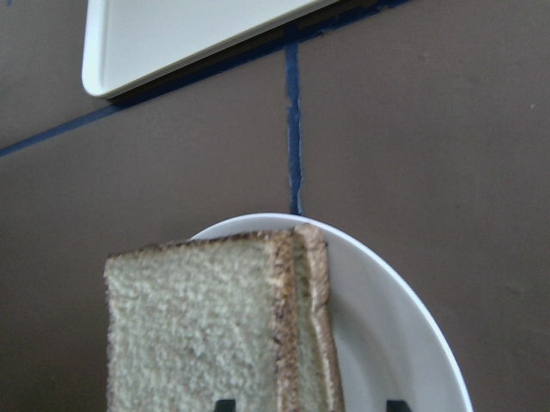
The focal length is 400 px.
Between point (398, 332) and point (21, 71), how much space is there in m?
0.49

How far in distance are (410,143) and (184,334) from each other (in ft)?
0.49

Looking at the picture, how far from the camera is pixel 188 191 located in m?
0.29

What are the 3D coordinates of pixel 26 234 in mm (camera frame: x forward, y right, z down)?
(384, -242, 29)

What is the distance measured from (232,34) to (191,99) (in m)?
0.06

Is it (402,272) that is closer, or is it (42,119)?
(402,272)

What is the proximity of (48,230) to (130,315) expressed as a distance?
21.6cm

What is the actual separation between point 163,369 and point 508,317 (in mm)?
157

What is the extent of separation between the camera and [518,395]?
0.17 meters

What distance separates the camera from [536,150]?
0.589 ft

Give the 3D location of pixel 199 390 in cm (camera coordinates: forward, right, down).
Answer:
(17.3, -3.3, 8.1)

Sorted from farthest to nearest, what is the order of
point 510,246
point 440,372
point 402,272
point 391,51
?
point 391,51, point 402,272, point 510,246, point 440,372

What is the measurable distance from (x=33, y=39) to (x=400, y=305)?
49.5cm

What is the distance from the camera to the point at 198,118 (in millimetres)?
294

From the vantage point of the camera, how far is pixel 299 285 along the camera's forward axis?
17.4cm

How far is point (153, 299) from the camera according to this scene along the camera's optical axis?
19.4 centimetres

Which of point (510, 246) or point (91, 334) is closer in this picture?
point (510, 246)

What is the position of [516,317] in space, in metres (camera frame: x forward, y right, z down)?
(0.172, 0.104, 0.049)

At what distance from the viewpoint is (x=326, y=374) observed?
0.551 ft

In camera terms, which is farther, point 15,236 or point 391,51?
point 15,236

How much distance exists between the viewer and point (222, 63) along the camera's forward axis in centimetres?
29.2

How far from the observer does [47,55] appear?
429mm

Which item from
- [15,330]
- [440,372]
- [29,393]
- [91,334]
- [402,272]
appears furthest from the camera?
[15,330]
